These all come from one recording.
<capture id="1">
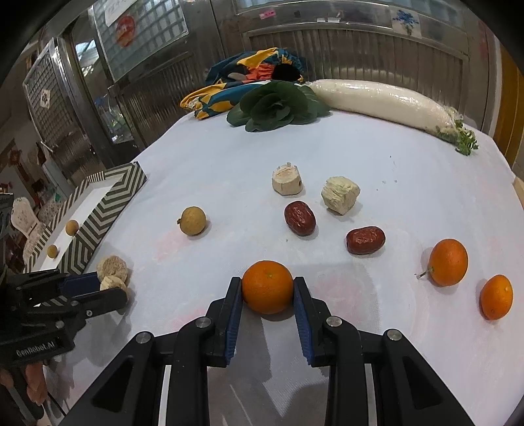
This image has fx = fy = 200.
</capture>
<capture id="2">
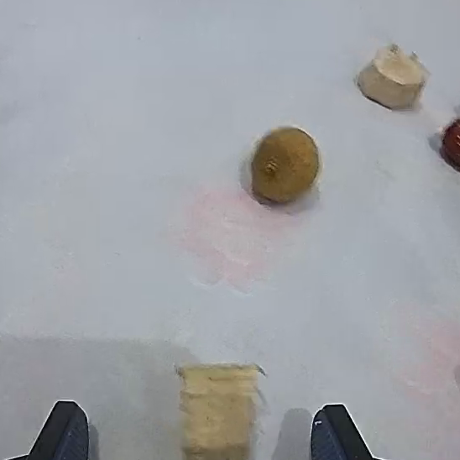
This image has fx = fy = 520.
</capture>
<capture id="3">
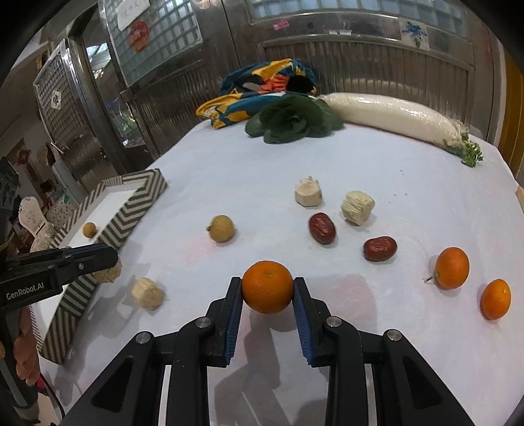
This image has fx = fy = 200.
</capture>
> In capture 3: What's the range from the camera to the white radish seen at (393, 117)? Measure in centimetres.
That's 26.0 centimeters.
